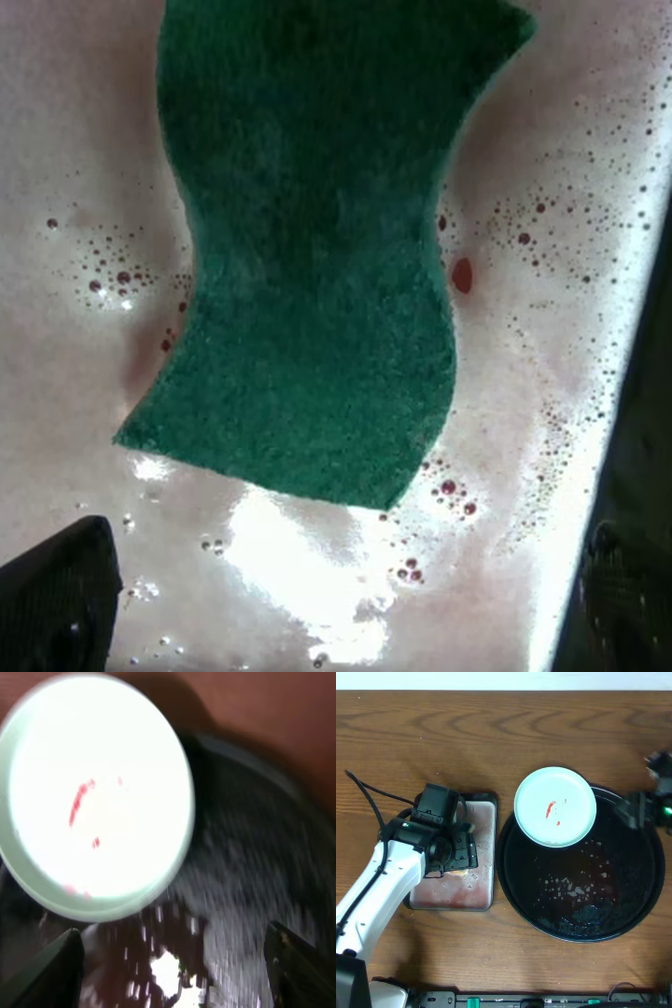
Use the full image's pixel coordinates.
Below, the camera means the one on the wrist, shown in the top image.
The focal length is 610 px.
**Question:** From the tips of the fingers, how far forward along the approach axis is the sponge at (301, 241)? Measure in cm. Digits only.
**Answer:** 4.7

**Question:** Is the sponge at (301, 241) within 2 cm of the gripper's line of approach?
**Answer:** no

